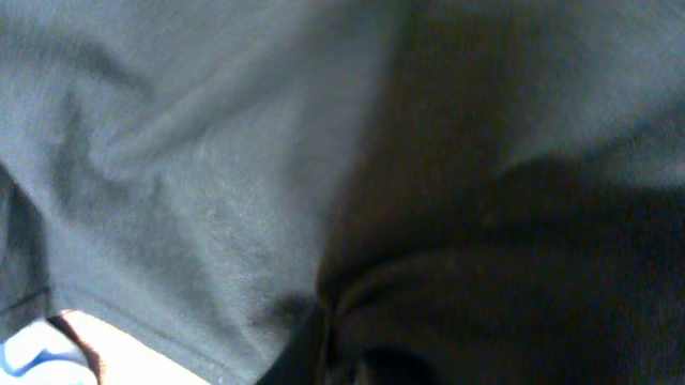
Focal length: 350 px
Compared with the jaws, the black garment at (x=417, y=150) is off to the right.
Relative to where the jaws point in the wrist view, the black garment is 0.04 meters up.
